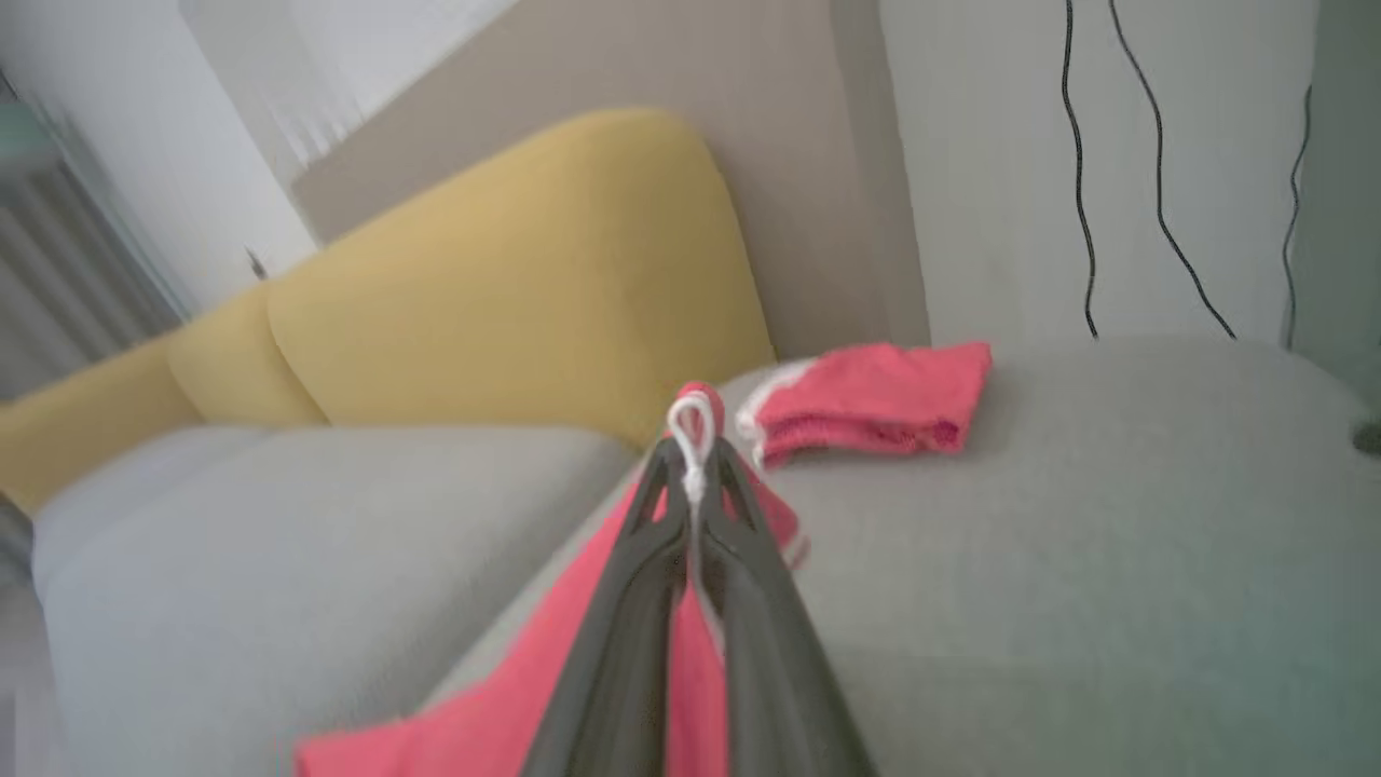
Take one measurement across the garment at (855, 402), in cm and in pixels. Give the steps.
Actual size ≈ 15.9 cm
Edge pixels: (738, 413), (981, 392)
Size in pixels = √((981 - 738)² + (413 - 392)²) = 244 px
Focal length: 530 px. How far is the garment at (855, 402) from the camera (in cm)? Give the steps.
Distance = focal length · actual size / size in pixels = 530 · 15.9 / 244 = 34.5 cm
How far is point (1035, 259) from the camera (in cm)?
88.1
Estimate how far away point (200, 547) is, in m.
0.707
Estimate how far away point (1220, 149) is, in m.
0.689
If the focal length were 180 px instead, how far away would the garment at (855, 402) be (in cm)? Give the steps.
Distance = focal length · actual size / size in pixels = 180 · 15.9 / 244 = 11.7 cm
